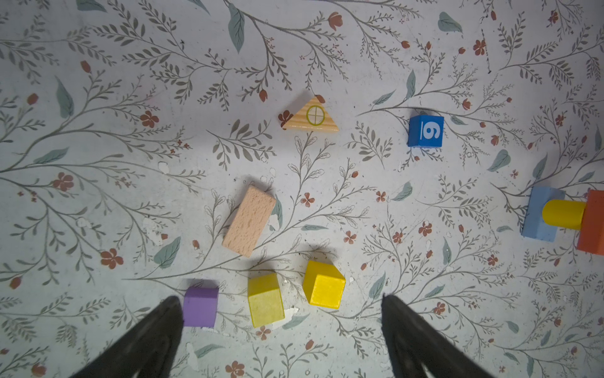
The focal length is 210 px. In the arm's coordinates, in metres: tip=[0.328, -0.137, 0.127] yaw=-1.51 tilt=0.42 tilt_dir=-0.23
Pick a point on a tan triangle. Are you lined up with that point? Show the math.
Tan triangle: at (311, 120)
Spot straight below the gripper: (267, 231)
Error right in the image ≈ 0.042 m
Error up in the image ≈ 0.105 m
Image right, in the arm's axes = (cos(yaw), sin(yaw)) = (cos(-1.51), sin(-1.51)) = (0.061, -0.998)
Image up, in the arm's axes = (-sin(yaw), cos(yaw)) = (0.998, 0.061)
Move = error right × image right + error up × image up = 0.042 × (0.061, -0.998) + 0.105 × (0.998, 0.061) = (0.107, -0.036) m
Goal = tip + move = (0.328, -0.137) + (0.107, -0.036) = (0.435, -0.173) m
Length of the move = √(0.107² + (-0.036)²) = 0.113 m
Lined up (within 0.02 m)? 0.113 ≥ 0.02, so no
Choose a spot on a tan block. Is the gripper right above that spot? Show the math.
Tan block: at (256, 205)
Spot straight below the gripper: (267, 231)
Error right in the image ≈ -0.010 m
Error up in the image ≈ 0.028 m
Image right, in the arm's axes = (cos(yaw), sin(yaw)) = (cos(-1.51), sin(-1.51)) = (0.061, -0.998)
Image up, in the arm's axes = (-sin(yaw), cos(yaw)) = (0.998, 0.061)
Move = error right × image right + error up × image up = -0.010 × (0.061, -0.998) + 0.028 × (0.998, 0.061) = (0.027, 0.012) m
Goal = tip + move = (0.328, -0.137) + (0.027, 0.012) = (0.355, -0.125) m
Length of the move = √(0.027² + 0.012²) = 0.030 m
Lined up (within 0.02 m)? 0.030 ≥ 0.02, so no
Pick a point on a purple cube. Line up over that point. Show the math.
Purple cube: at (200, 306)
Spot straight below the gripper: (267, 231)
Error right in the image ≈ -0.063 m
Error up in the image ≈ -0.060 m
Image right, in the arm's axes = (cos(yaw), sin(yaw)) = (cos(-1.51), sin(-1.51)) = (0.061, -0.998)
Image up, in the arm's axes = (-sin(yaw), cos(yaw)) = (0.998, 0.061)
Move = error right × image right + error up × image up = -0.063 × (0.061, -0.998) + (-0.060) × (0.998, 0.061) = (-0.064, 0.059) m
Goal = tip + move = (0.328, -0.137) + (-0.064, 0.059) = (0.264, -0.078) m
Length of the move = √((-0.064)² + 0.059²) = 0.087 m
Lined up to begin with (within 0.02 m)? 0.087 ≥ 0.02, so no
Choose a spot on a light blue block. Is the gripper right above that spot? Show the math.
Light blue block: at (535, 230)
Spot straight below the gripper: (267, 231)
Error right in the image ≈ 0.324 m
Error up in the image ≈ -0.008 m
Image right, in the arm's axes = (cos(yaw), sin(yaw)) = (cos(-1.51), sin(-1.51)) = (0.061, -0.998)
Image up, in the arm's axes = (-sin(yaw), cos(yaw)) = (0.998, 0.061)
Move = error right × image right + error up × image up = 0.324 × (0.061, -0.998) + (-0.008) × (0.998, 0.061) = (0.012, -0.324) m
Goal = tip + move = (0.328, -0.137) + (0.012, -0.324) = (0.340, -0.461) m
Length of the move = √(0.012² + (-0.324)²) = 0.324 m
Lined up (within 0.02 m)? 0.324 ≥ 0.02, so no
